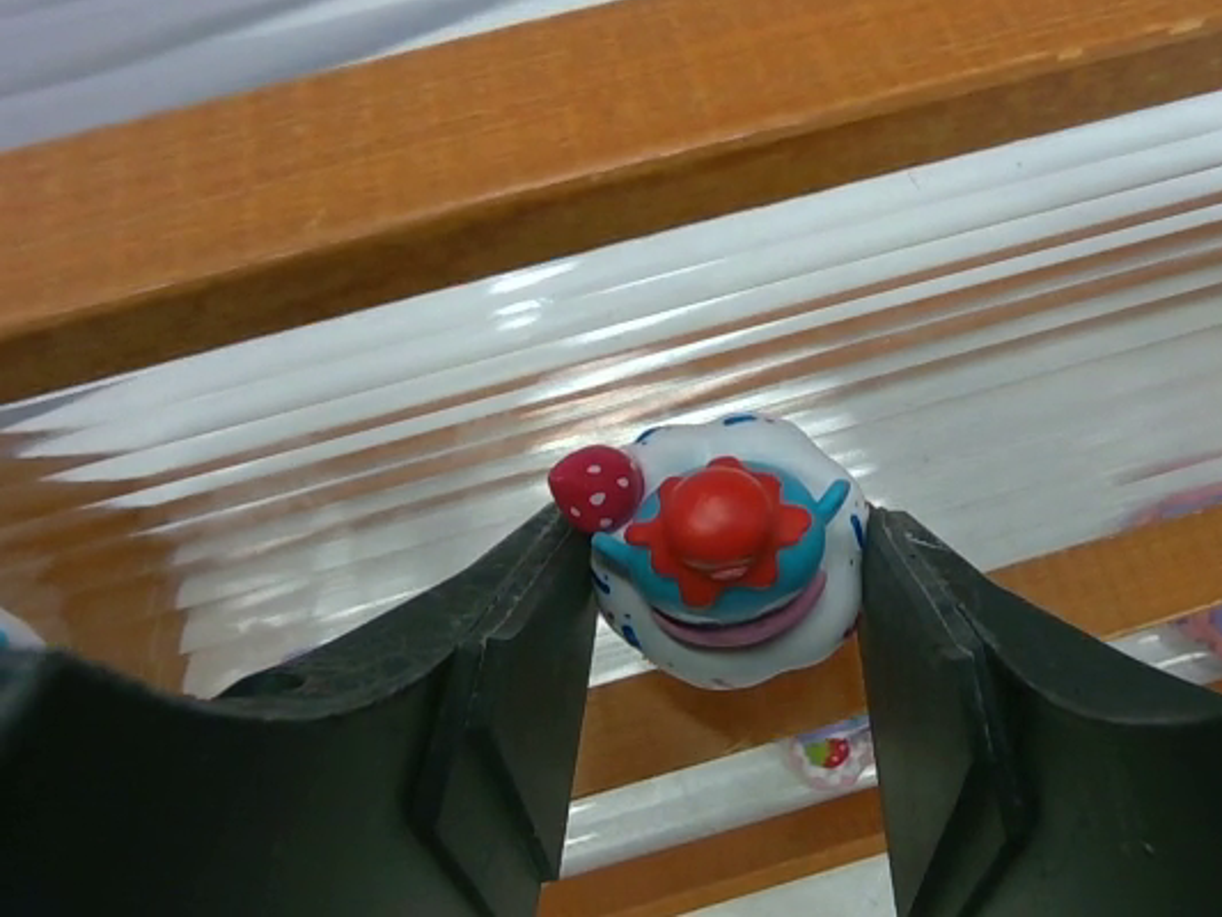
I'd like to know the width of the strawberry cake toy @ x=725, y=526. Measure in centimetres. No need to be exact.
4 centimeters
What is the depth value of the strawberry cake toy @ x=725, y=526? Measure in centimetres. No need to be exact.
11 centimeters
